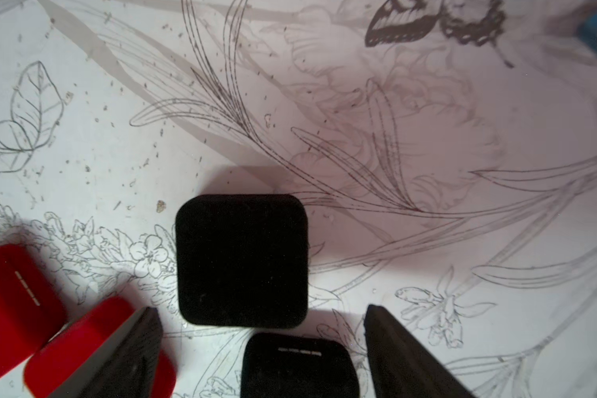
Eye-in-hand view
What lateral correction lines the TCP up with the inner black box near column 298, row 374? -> Approximately 0.017 metres to the right.
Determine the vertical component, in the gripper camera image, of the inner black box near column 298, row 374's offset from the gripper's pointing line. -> Nudge it 0.043 metres down.
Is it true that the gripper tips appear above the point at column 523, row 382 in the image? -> Yes.
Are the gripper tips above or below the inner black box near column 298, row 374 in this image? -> In the image, the gripper tips are above the inner black box near column 298, row 374.
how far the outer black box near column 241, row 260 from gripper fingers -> 0.028 metres in a straight line.
